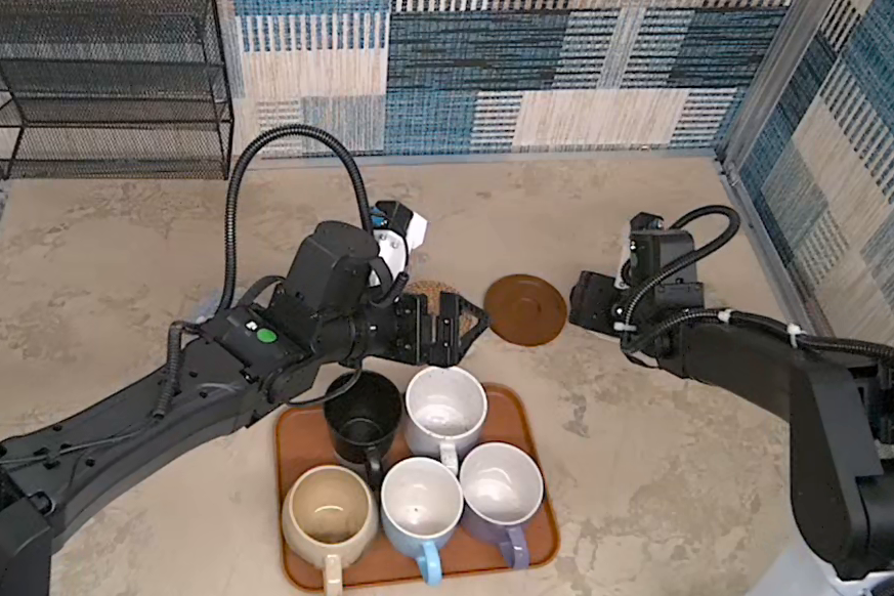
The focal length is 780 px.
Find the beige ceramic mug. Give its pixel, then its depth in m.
(331, 512), 0.866 m
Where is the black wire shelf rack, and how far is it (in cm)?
(71, 64), 111.5 cm
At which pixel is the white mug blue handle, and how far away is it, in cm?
(422, 497), 83.3 cm
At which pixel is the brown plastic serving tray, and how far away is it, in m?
(379, 490), 0.788 m
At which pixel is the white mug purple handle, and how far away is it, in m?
(502, 484), 0.866 m
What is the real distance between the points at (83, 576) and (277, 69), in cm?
70.7
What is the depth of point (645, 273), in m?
0.797
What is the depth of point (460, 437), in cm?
84.1
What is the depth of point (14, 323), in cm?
105.1
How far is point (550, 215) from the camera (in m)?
1.158
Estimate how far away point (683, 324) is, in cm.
71.0
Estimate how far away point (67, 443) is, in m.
0.483
